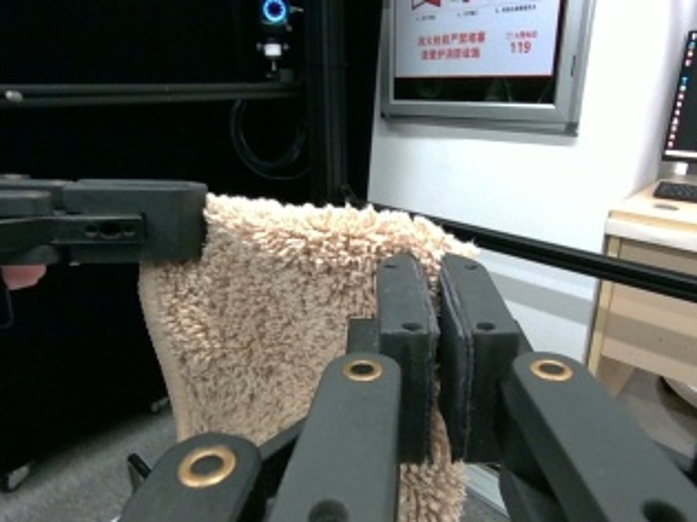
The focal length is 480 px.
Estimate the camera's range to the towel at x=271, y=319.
6.5 inches.

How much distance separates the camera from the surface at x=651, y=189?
50.8 inches.

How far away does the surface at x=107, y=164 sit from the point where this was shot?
44.7 inches.

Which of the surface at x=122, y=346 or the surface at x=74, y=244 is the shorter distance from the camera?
The surface at x=74, y=244.

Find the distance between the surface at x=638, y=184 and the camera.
49.9 inches.

